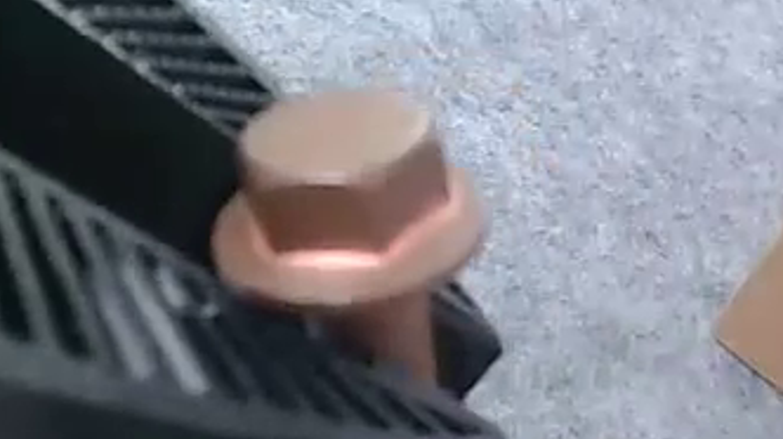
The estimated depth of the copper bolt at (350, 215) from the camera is 0.079 m.
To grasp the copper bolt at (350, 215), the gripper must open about 0.018 m.
